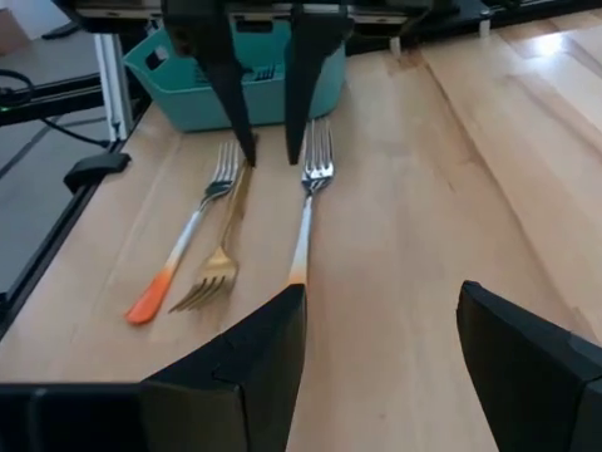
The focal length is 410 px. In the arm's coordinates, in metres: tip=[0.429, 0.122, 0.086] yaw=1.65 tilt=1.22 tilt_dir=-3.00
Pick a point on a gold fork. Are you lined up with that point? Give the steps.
Gold fork: at (217, 271)
Going straight down, the gripper lands at: (412, 443)
Error right in the image ≈ -0.113 m
Error up in the image ≈ 0.111 m
Image right, in the arm's axes = (cos(yaw), sin(yaw)) = (cos(1.65), sin(1.65)) = (-0.079, 0.997)
Image up, in the arm's axes = (-sin(yaw), cos(yaw)) = (-0.997, -0.079)
Move = error right × image right + error up × image up = -0.113 × (-0.079, 0.997) + 0.111 × (-0.997, -0.079) = (-0.102, -0.121) m
New position = tip + move = (0.429, 0.122) + (-0.102, -0.121) = (0.327, 0.001) m
Length of the move = √((-0.102)² + (-0.121)²) = 0.158 m
Lined up (within 0.02 m)? 0.158 ≥ 0.02, so no
